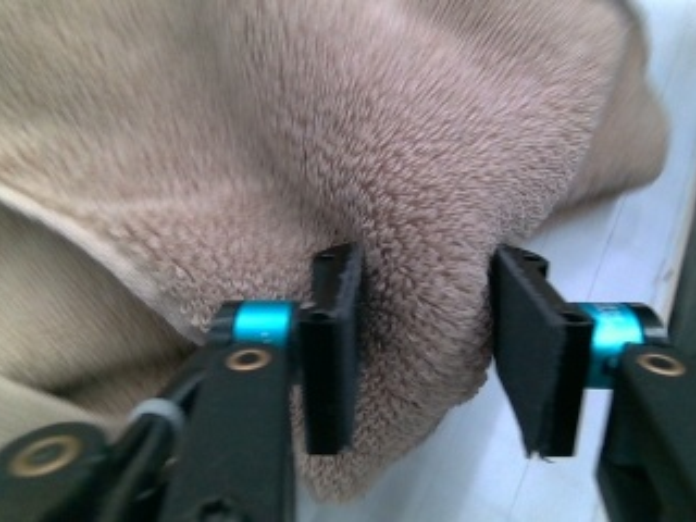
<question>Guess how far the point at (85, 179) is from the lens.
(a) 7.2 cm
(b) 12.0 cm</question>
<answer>(b)</answer>
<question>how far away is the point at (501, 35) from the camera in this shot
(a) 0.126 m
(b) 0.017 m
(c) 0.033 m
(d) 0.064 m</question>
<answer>(a)</answer>
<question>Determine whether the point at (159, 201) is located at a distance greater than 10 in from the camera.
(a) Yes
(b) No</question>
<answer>(b)</answer>
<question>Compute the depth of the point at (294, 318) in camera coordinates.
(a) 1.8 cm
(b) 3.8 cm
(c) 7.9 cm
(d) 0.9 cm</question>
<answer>(c)</answer>
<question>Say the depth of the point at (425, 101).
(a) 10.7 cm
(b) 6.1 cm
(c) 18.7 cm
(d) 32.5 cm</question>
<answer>(a)</answer>
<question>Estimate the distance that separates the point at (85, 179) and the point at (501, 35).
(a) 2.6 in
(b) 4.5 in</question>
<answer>(b)</answer>
